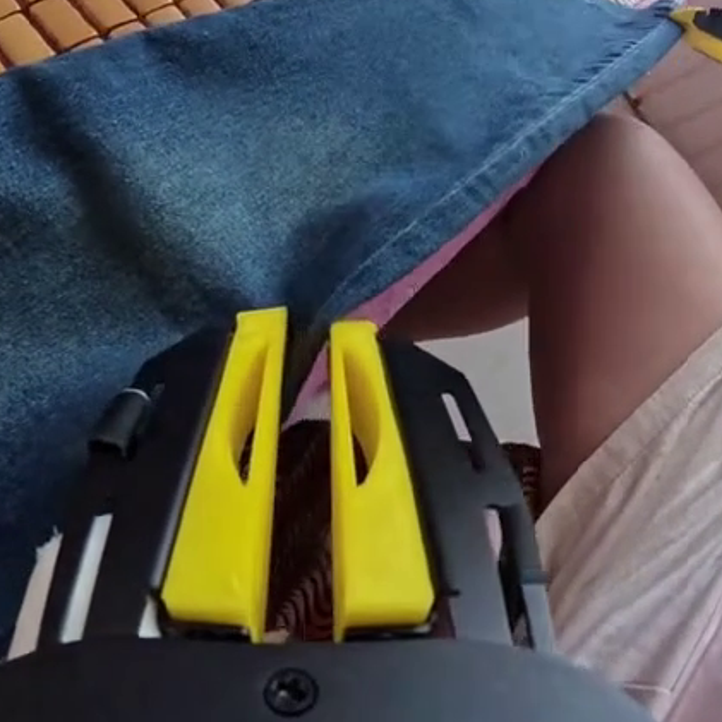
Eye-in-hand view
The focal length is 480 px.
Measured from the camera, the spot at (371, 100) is 0.249 m away.
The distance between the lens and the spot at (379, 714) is 0.048 m.
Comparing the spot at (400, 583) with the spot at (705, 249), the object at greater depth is the spot at (705, 249).
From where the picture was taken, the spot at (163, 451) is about 0.080 m away.
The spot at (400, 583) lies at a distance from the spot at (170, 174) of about 0.187 m.
